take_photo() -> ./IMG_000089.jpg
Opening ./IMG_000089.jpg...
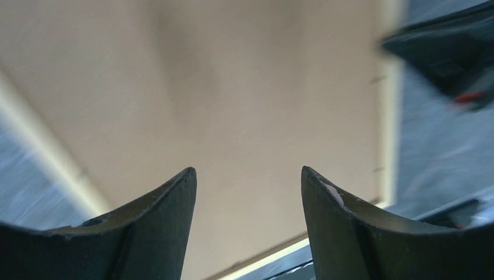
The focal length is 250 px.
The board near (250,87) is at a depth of 23.8 cm.
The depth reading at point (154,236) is 8.3 cm.
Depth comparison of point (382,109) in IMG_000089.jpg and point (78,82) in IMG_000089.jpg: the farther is point (382,109) in IMG_000089.jpg.
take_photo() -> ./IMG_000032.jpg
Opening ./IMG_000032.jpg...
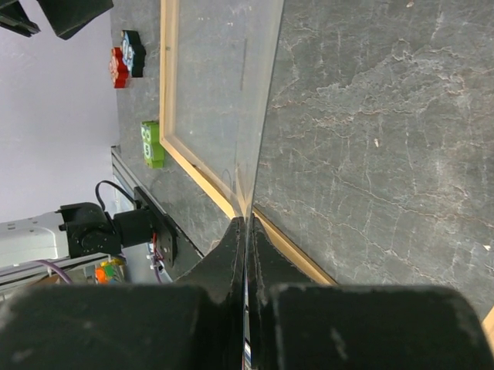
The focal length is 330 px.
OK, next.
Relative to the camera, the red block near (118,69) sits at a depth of 59.4 cm.
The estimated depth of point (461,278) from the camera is 17.2 cm.
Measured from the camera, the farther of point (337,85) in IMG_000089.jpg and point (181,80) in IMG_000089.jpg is point (337,85) in IMG_000089.jpg.
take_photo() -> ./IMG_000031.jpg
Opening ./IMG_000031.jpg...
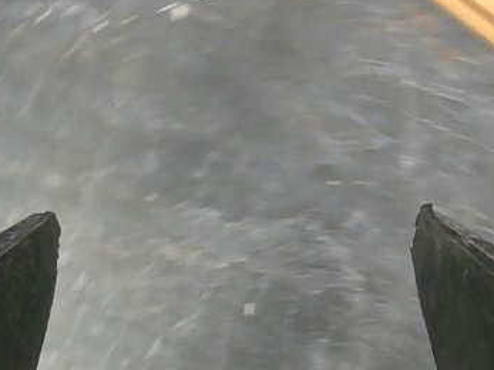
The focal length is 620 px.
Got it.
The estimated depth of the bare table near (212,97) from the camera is 31.7 cm.
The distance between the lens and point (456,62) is 32.8 cm.
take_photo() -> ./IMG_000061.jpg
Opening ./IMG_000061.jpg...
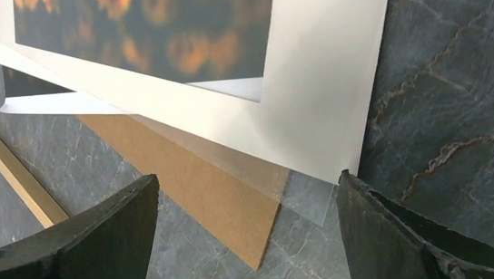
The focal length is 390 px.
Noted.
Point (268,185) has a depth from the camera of 18.0 cm.
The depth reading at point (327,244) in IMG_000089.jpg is 9.7 cm.
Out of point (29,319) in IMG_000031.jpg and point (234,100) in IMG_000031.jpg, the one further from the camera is point (234,100) in IMG_000031.jpg.
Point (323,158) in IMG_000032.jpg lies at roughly 24.0 cm from the camera.
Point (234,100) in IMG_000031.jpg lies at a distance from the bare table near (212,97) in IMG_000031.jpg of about 1.1 cm.
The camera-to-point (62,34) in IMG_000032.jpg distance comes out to 38.7 cm.
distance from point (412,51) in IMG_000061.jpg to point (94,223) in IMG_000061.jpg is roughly 11.2 cm
